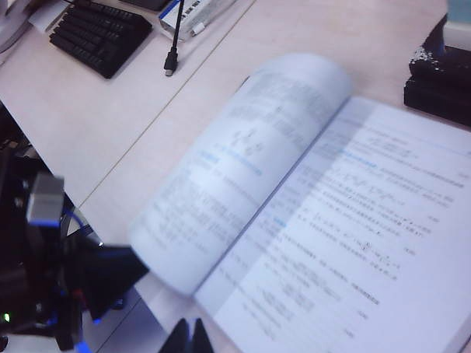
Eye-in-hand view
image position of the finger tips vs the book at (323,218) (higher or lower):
lower
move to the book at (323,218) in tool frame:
9.1 cm to the right, 10.8 cm down, 19.4 cm forward
